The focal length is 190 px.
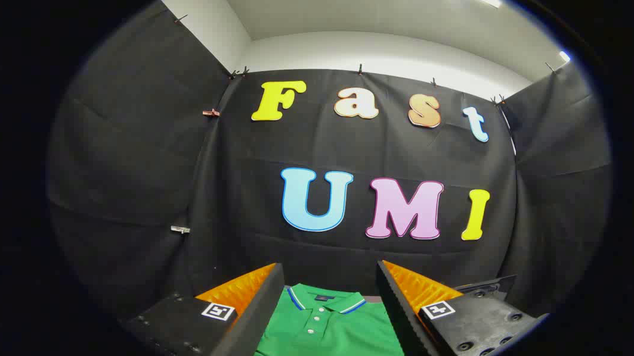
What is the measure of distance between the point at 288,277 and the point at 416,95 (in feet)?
4.318

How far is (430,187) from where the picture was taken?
31.92 inches

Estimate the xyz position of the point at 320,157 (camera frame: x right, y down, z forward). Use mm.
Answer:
(16, -109, 882)

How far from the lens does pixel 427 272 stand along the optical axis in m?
0.721

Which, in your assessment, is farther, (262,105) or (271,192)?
(262,105)

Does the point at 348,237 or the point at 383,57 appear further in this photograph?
the point at 383,57

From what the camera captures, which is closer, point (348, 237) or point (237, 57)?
point (348, 237)

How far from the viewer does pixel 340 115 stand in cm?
92.4

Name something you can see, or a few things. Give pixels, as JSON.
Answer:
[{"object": "folded green polo shirt", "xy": [327, 336]}]

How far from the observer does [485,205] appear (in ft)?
2.465

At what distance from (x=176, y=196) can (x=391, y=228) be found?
1026 millimetres

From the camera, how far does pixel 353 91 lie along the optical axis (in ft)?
3.132

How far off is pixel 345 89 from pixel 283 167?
23.69 inches

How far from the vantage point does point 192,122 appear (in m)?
0.792

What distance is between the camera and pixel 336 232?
811 mm

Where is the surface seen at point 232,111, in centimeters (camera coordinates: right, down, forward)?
(-49.7, -44.0, 98.0)

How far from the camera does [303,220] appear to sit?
826 mm

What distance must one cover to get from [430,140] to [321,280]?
3.192ft
